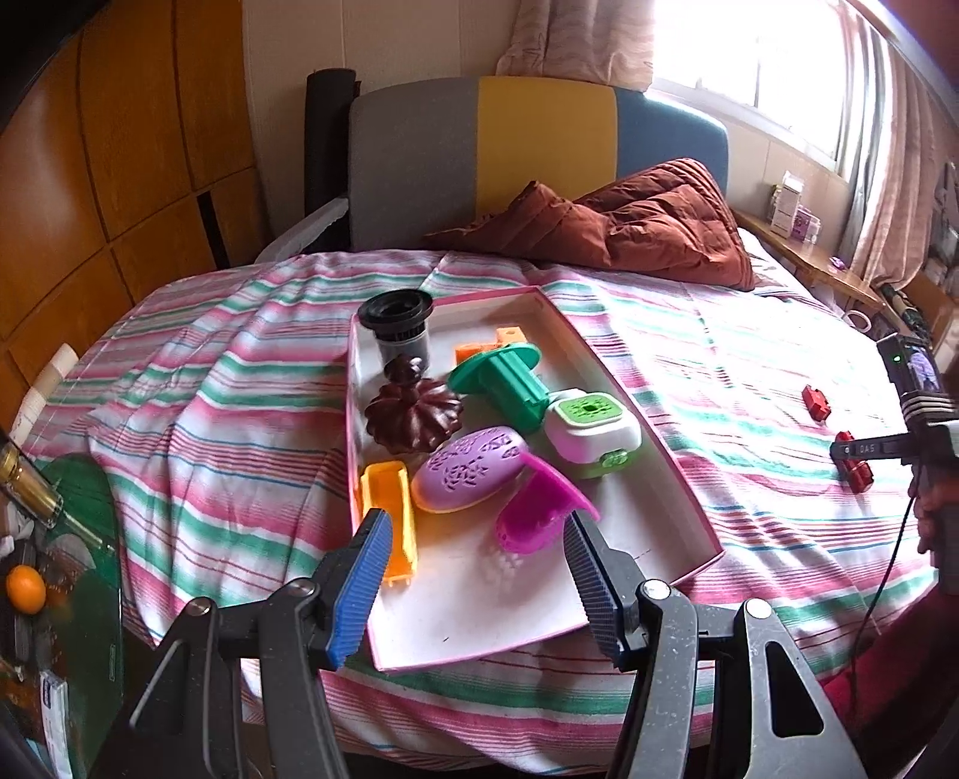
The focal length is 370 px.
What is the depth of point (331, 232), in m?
0.907
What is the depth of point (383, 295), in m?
0.274
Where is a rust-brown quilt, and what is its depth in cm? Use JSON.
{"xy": [648, 222], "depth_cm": 44.8}
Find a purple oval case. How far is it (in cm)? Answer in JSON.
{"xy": [468, 468], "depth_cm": 20.4}
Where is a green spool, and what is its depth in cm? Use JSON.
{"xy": [504, 378], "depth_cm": 24.7}
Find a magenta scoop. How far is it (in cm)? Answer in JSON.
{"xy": [540, 510], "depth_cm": 18.0}
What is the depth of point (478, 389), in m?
0.272
